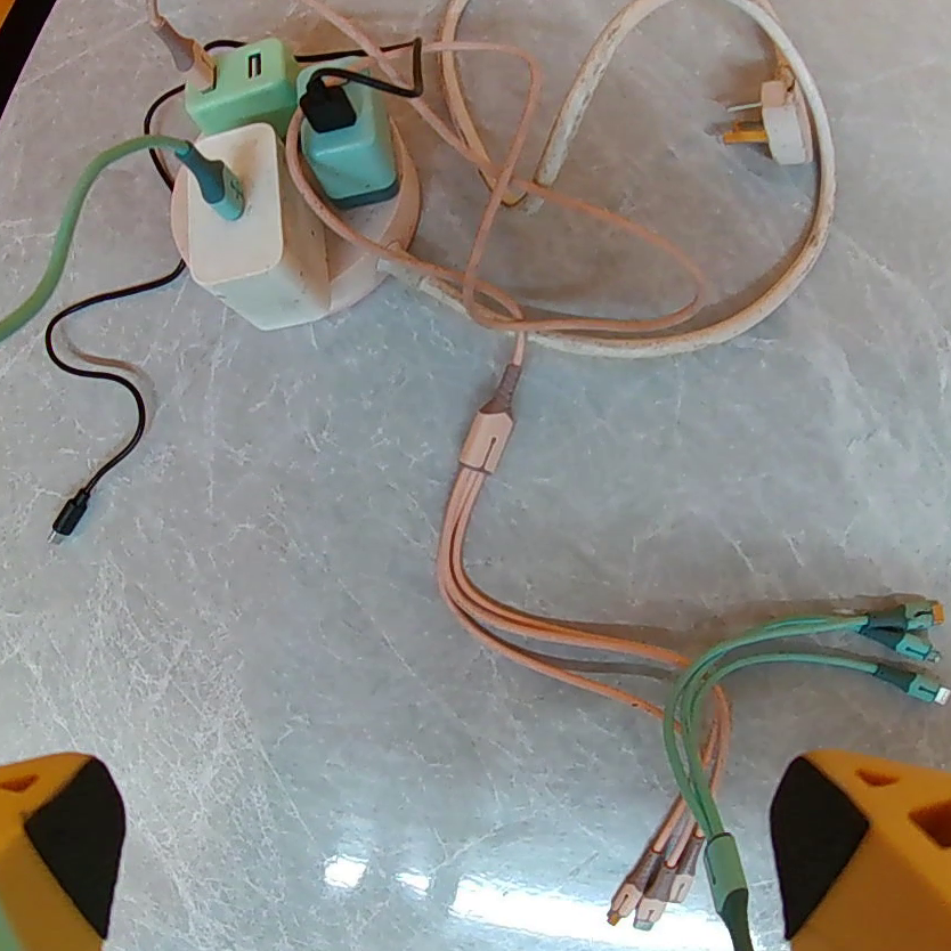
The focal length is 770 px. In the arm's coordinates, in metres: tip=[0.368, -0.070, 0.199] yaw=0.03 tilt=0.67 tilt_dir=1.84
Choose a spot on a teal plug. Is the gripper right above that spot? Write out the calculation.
Teal plug: pixel (347, 149)
Going straight down, the gripper lands at: (482, 627)
Error right in the image ≈ -0.035 m
Error up in the image ≈ 0.157 m
Image right, in the arm's axes = (cos(yaw), sin(yaw)) = (cos(0.03), sin(0.03)) = (1.000, 0.030)
Image up, in the arm's axes = (-sin(yaw), cos(yaw)) = (-0.030, 1.000)
Move = error right × image right + error up × image up = -0.035 × (1.000, 0.030) + 0.157 × (-0.030, 1.000) = (-0.040, 0.156) m
Target = tip + move = (0.368, -0.070) + (-0.040, 0.156) = (0.328, 0.086) m
Length of the move = √((-0.040)² + 0.156²) = 0.161 m
Lined up (within 0.02 m)? 0.161 ≥ 0.02, so no
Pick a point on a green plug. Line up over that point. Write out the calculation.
Green plug: pixel (241, 92)
Going straight down, the gripper lands at: (482, 627)
Error right in the image ≈ -0.074 m
Error up in the image ≈ 0.182 m
Image right, in the arm's axes = (cos(yaw), sin(yaw)) = (cos(0.03), sin(0.03)) = (1.000, 0.030)
Image up, in the arm's axes = (-sin(yaw), cos(yaw)) = (-0.030, 1.000)
Move = error right × image right + error up × image up = -0.074 × (1.000, 0.030) + 0.182 × (-0.030, 1.000) = (-0.079, 0.180) m
Target = tip + move = (0.368, -0.070) + (-0.079, 0.180) = (0.289, 0.110) m
Length of the move = √((-0.079)² + 0.180²) = 0.197 m
Lined up already (within 0.02 m)? 0.197 ≥ 0.02, so no
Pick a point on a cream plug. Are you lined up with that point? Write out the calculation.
Cream plug: pixel (244, 228)
Going straight down, the gripper lands at: (482, 627)
Error right in the image ≈ -0.064 m
Error up in the image ≈ 0.126 m
Image right, in the arm's axes = (cos(yaw), sin(yaw)) = (cos(0.03), sin(0.03)) = (1.000, 0.030)
Image up, in the arm's axes = (-sin(yaw), cos(yaw)) = (-0.030, 1.000)
Move = error right × image right + error up × image up = -0.064 × (1.000, 0.030) + 0.126 × (-0.030, 1.000) = (-0.068, 0.124) m
Target = tip + move = (0.368, -0.070) + (-0.068, 0.124) = (0.300, 0.054) m
Length of the move = √((-0.068)² + 0.124²) = 0.141 m
Lined up (within 0.02 m)? 0.141 ≥ 0.02, so no
